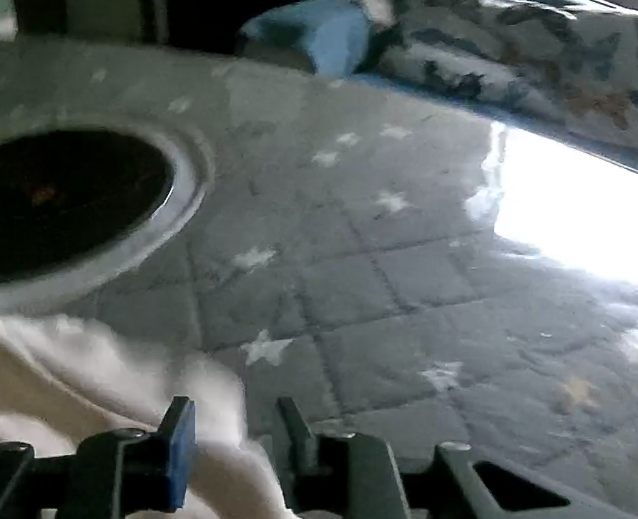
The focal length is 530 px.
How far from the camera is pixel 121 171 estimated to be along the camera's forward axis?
0.399 meters

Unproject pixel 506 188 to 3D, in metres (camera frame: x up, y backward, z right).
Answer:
(0.058, -0.417, 0.155)

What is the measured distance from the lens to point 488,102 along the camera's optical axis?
4.899 feet

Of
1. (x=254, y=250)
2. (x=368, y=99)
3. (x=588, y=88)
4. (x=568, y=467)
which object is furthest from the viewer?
(x=588, y=88)

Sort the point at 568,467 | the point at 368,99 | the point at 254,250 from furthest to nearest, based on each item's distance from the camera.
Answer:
1. the point at 368,99
2. the point at 254,250
3. the point at 568,467

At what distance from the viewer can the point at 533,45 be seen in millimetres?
1519

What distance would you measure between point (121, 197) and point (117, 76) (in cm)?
28.1

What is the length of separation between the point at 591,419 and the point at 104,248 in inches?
11.93

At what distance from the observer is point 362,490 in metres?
0.078

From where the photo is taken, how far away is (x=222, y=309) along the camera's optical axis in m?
0.281

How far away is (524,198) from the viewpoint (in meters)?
0.406

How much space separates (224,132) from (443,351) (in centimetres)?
28.4

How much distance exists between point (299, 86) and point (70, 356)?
1.397 feet

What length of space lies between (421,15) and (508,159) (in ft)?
4.580

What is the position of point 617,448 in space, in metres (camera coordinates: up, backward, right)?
(-0.090, -0.225, 0.154)

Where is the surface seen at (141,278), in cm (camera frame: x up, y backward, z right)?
(-1.0, -29.5, -10.2)

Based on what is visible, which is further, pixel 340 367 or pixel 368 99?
pixel 368 99

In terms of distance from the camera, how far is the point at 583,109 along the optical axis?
146.1 cm

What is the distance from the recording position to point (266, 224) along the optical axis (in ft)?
1.140

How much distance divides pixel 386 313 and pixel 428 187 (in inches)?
5.93

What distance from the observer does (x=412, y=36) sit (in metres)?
1.620

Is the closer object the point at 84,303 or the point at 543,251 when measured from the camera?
the point at 84,303

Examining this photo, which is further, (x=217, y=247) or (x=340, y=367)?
(x=217, y=247)
